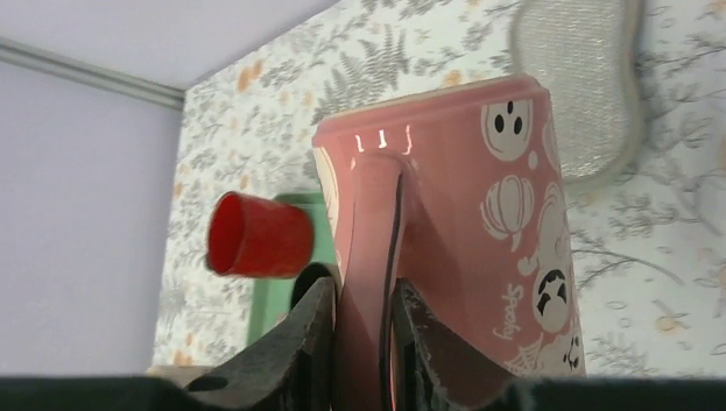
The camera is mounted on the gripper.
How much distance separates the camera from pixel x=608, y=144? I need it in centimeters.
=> Around 30.5 cm
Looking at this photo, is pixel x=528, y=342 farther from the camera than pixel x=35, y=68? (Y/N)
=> N
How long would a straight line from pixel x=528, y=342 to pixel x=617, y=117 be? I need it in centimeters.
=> Around 20.9 cm
